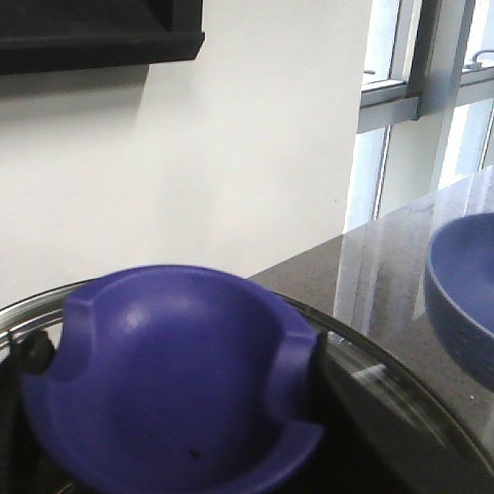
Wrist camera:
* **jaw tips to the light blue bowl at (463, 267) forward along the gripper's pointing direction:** 22.9 cm
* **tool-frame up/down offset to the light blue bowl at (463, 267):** down by 8.2 cm
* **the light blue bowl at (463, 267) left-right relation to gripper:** right
